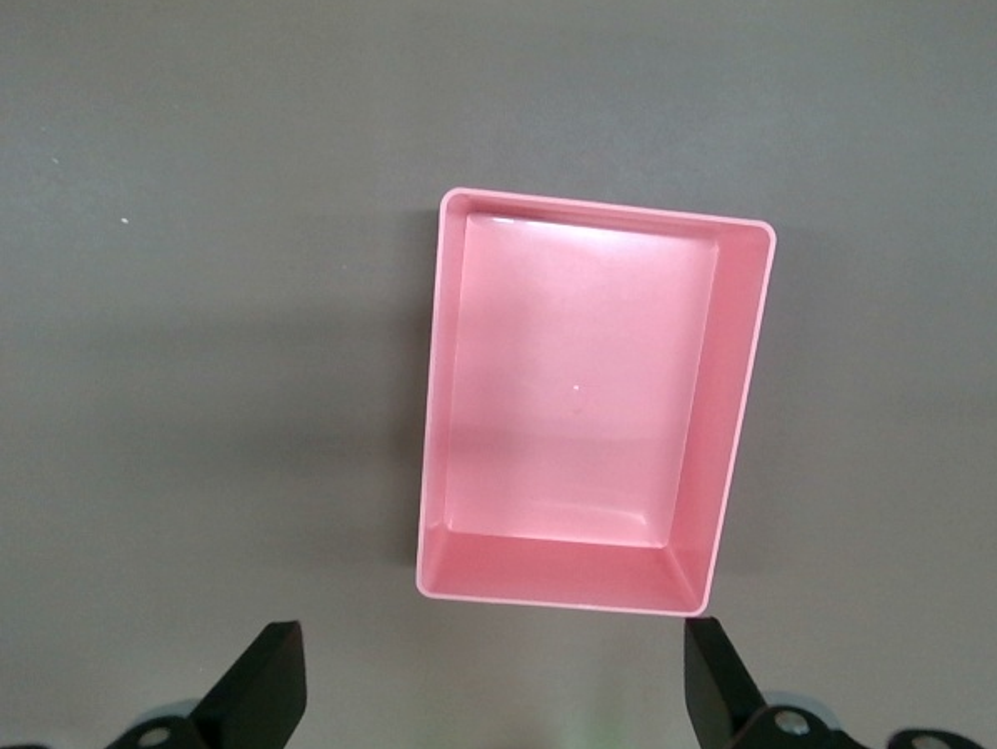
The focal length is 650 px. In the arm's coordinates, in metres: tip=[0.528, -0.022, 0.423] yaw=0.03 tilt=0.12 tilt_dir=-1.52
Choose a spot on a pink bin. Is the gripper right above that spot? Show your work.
Pink bin: pixel (597, 326)
Where the gripper would land: (518, 349)
Error right in the picture ≈ 0.070 m
Error up in the picture ≈ 0.020 m
Picture right, in the arm's axes = (cos(yaw), sin(yaw)) = (cos(0.03), sin(0.03)) = (1.000, 0.030)
Picture up, in the arm's axes = (-sin(yaw), cos(yaw)) = (-0.030, 1.000)
Move = error right * picture right + error up * picture up = 0.070 * (1.000, 0.030) + 0.020 * (-0.030, 1.000) = (0.069, 0.022) m
Target = tip + move = (0.528, -0.022) + (0.069, 0.022) = (0.597, 0.000) m
Length of the move = sqrt(0.069^2 + 0.022^2) = 0.072 m
Lined up (within 0.02 m)? 0.072 >= 0.02, so no
